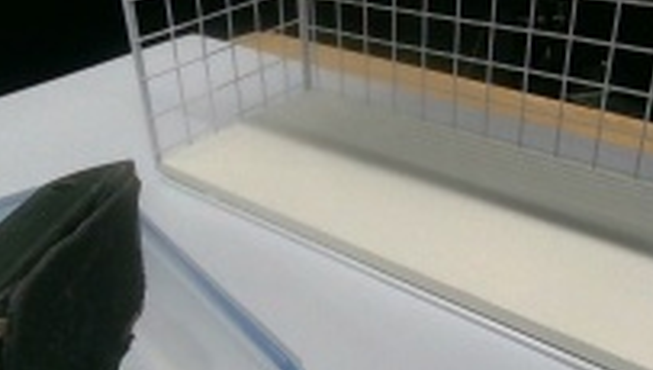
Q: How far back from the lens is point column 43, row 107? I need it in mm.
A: Approx. 598mm.
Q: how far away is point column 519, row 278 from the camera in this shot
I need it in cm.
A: Approx. 34.6cm.
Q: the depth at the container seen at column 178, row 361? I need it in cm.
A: Approx. 22.3cm.
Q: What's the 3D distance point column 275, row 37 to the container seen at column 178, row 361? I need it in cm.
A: Approx. 56.6cm.
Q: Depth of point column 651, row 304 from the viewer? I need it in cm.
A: Approx. 32.3cm.
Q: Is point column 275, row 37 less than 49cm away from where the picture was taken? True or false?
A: False.
